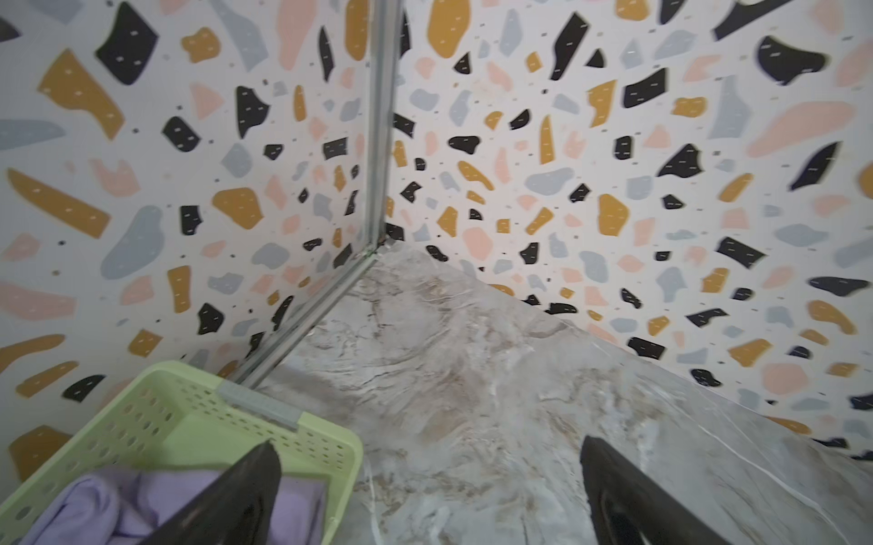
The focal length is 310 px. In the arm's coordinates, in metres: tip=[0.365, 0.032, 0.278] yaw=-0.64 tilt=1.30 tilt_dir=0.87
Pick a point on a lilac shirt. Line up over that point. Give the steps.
Lilac shirt: pixel (118, 504)
Going straight down, the gripper lands: below the image
Offset right in the image ≈ -0.206 m
Offset up in the image ≈ 0.037 m
Image right, in the arm's axes = (cos(yaw), sin(yaw)) = (cos(-0.64), sin(-0.64)) = (0.802, -0.597)
Image up, in the arm's axes = (-sin(yaw), cos(yaw)) = (0.597, 0.802)
Move = offset right × image right + offset up × image up = -0.206 × (0.802, -0.597) + 0.037 × (0.597, 0.802) = (-0.143, 0.153) m
New position = tip + move = (0.365, 0.032) + (-0.143, 0.153) = (0.222, 0.185) m
Length of the move = √((-0.143)² + 0.153²) = 0.209 m
Already lined up (within 0.02 m)? 0.209 ≥ 0.02, so no
